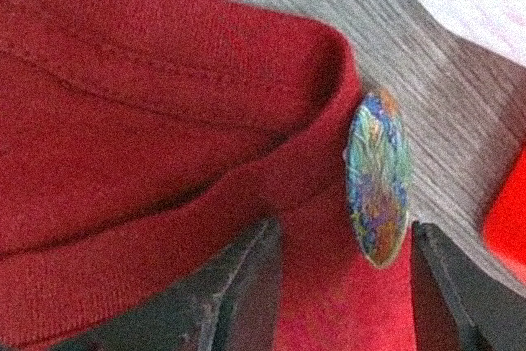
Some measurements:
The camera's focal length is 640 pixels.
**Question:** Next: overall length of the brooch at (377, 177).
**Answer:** Around 44 mm.

